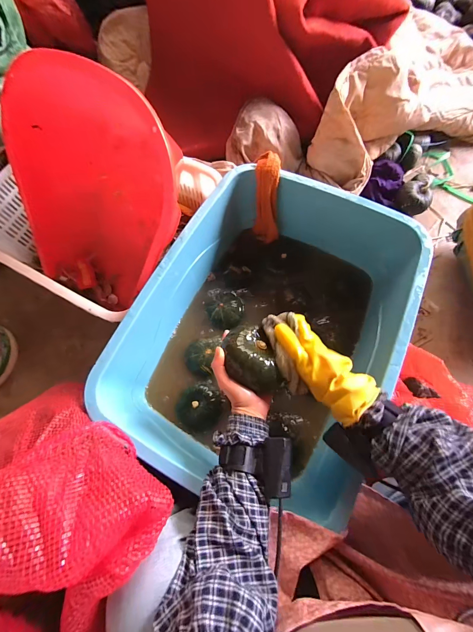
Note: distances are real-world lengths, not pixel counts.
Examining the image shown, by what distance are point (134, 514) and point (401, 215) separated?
2.124 feet

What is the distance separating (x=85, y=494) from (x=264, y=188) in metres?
0.602

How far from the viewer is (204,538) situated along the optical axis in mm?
305

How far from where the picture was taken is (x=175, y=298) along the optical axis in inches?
22.76

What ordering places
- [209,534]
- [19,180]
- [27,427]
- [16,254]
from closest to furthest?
[209,534] → [27,427] → [19,180] → [16,254]

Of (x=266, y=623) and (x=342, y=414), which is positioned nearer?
(x=266, y=623)

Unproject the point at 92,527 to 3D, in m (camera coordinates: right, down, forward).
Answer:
(-0.142, 0.207, 0.263)

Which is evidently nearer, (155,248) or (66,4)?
(155,248)

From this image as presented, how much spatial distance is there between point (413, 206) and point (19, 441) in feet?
3.788

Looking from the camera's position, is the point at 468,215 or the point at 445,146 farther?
the point at 445,146

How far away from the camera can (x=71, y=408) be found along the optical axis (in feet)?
1.378

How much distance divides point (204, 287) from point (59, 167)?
0.447 metres

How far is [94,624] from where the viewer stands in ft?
0.924

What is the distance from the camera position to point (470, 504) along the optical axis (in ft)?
0.804

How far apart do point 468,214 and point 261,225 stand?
0.592 m

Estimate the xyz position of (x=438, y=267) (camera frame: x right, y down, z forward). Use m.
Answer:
(0.626, -0.150, 0.830)

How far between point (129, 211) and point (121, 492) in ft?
2.096

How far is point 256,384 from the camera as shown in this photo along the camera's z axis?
408 mm

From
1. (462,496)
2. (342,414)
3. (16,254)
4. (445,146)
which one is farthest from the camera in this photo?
(445,146)

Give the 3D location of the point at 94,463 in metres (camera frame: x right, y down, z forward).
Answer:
(-0.167, 0.173, 0.316)

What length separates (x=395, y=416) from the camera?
1.104 feet

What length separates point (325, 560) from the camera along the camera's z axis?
1.302 feet

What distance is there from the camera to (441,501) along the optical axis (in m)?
0.264
